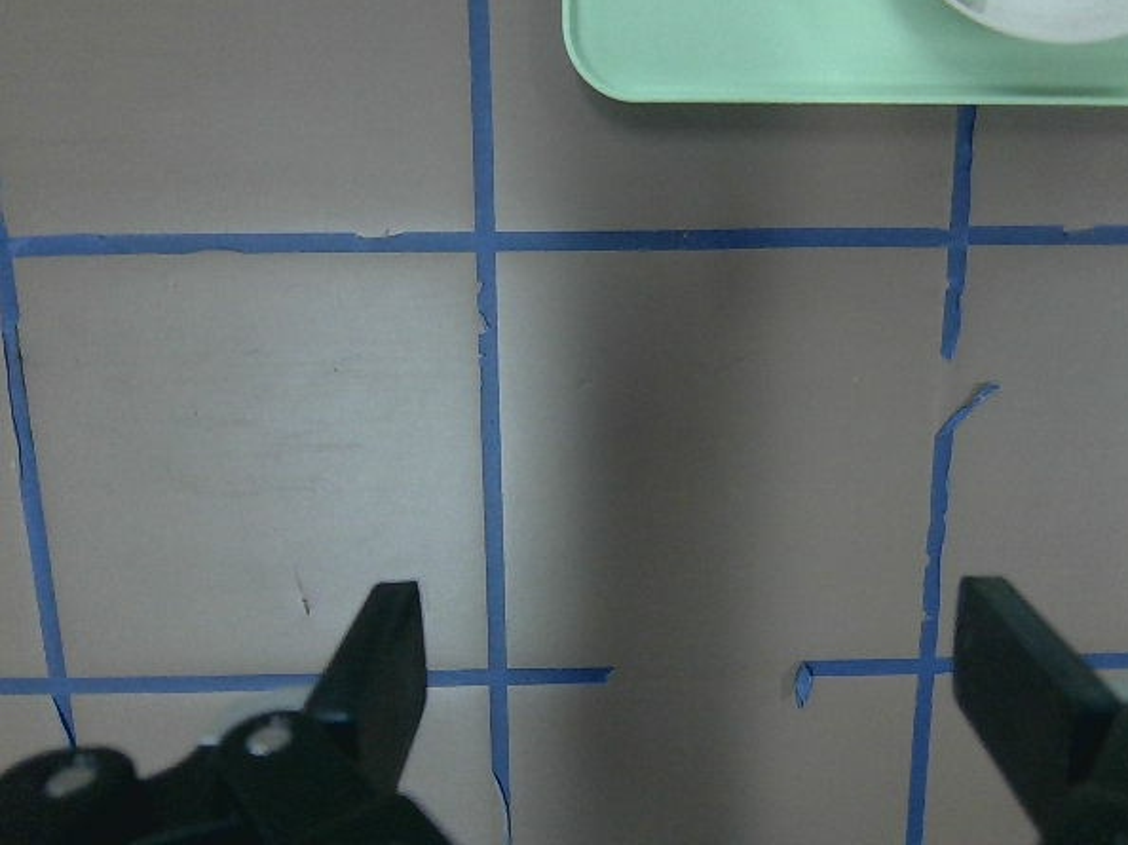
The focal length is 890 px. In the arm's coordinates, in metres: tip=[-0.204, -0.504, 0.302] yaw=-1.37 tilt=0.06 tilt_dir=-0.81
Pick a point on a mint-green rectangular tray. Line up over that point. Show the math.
Mint-green rectangular tray: at (676, 18)
Going straight down, the gripper lands at: (627, 361)
Offset right in the image ≈ 0.026 m
Offset up in the image ≈ 0.165 m
Image right, in the arm's axes = (cos(yaw), sin(yaw)) = (cos(-1.37), sin(-1.37)) = (0.199, -0.980)
Image up, in the arm's axes = (-sin(yaw), cos(yaw)) = (0.980, 0.199)
Move = offset right × image right + offset up × image up = 0.026 × (0.199, -0.980) + 0.165 × (0.980, 0.199) = (0.167, 0.007) m
Target = tip + move = (-0.204, -0.504) + (0.167, 0.007) = (-0.037, -0.497) m
Distance to move = √(0.167² + 0.007²) = 0.167 m
Lined up before the move (within 0.02 m)? 0.167 ≥ 0.02, so no
